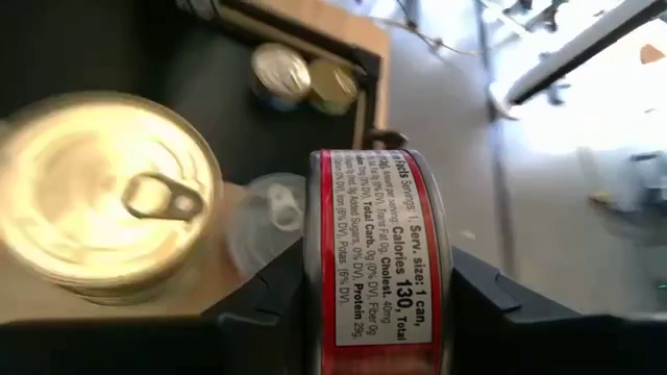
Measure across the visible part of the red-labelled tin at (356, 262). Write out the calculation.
True size ≈ 3.3 cm
Opposite edges: (305, 262), (451, 262)
Apparent size = 451 - 305 = 146 px
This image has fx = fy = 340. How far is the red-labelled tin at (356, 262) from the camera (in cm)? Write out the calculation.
Distance = focal length * true size / apparent size = 340 * 3.3 / 146 = 7.7 cm
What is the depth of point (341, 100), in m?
0.538
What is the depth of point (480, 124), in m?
2.119
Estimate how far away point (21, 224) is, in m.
0.125
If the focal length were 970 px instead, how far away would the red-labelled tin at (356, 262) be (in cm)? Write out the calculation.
Distance = focal length * true size / apparent size = 970 * 3.3 / 146 = 21.9 cm
